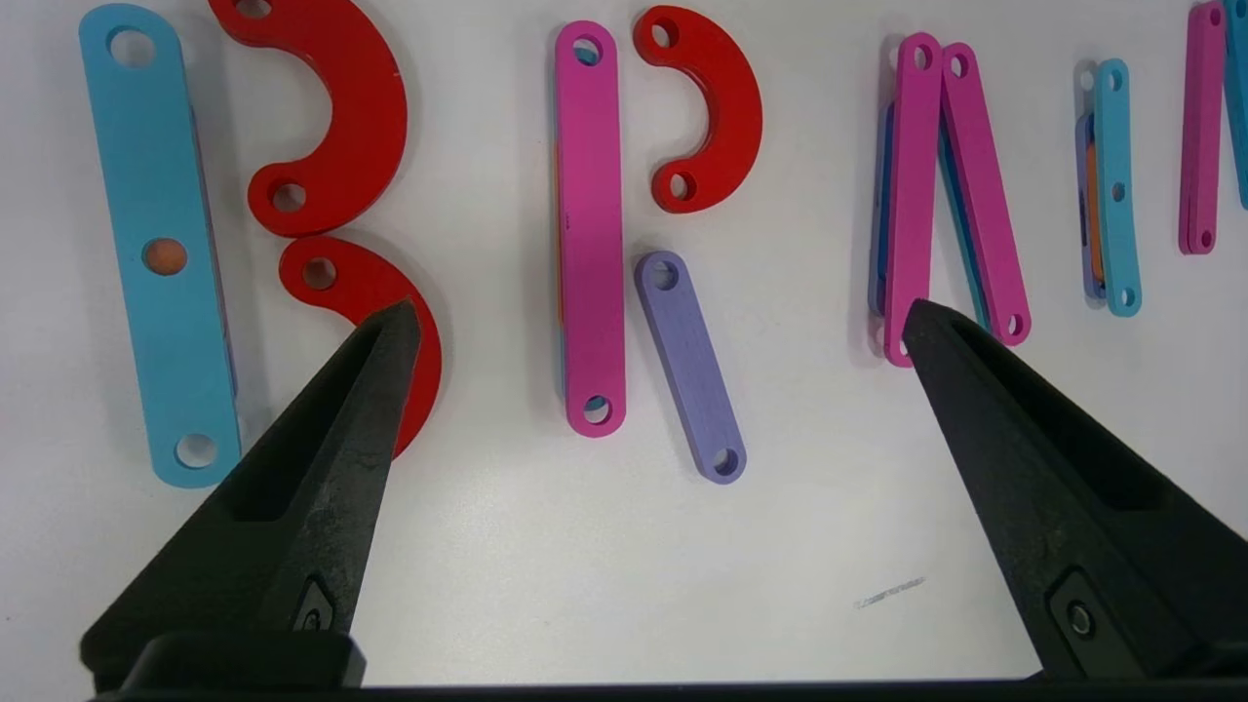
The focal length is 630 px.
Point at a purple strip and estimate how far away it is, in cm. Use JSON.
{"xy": [689, 366], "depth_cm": 22.0}
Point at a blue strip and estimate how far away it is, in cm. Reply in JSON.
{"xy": [161, 244], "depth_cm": 15.9}
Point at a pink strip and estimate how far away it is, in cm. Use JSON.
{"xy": [589, 223], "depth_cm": 19.9}
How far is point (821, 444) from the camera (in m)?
0.253
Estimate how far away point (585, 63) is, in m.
0.200
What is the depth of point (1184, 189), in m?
0.327
